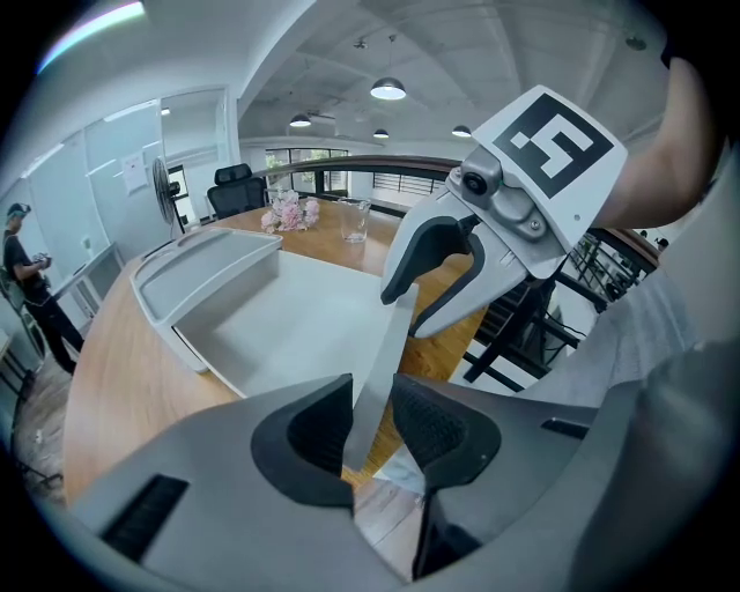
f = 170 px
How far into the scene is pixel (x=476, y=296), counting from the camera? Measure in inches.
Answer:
4.4 inches
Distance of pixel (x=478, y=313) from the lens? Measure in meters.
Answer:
0.262 meters
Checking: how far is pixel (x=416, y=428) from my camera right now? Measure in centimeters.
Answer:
7.5 centimeters
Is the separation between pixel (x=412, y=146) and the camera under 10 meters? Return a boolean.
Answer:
True
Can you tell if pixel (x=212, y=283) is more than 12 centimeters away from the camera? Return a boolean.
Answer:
True
